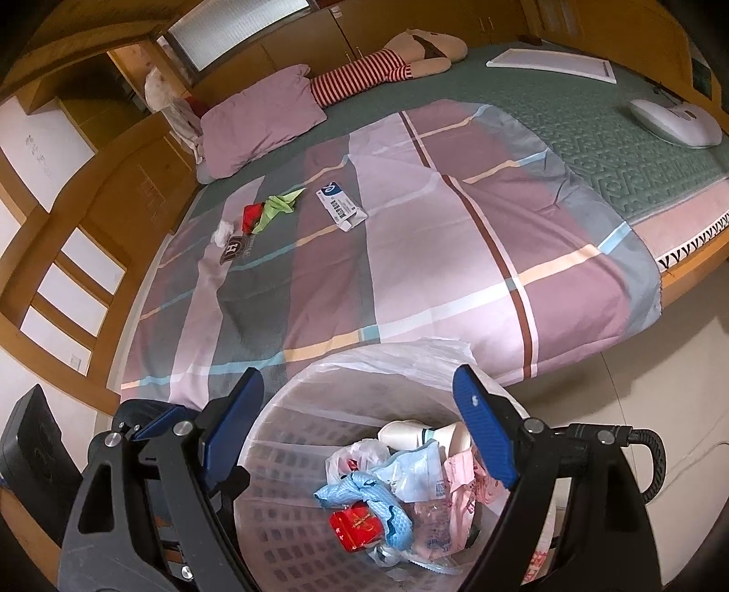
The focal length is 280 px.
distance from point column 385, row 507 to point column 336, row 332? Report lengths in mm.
197mm
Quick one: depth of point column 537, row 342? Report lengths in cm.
24.4cm
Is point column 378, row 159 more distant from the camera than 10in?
yes
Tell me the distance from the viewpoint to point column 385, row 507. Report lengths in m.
0.193m
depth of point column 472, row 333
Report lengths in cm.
26.2cm
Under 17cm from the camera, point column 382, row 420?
no
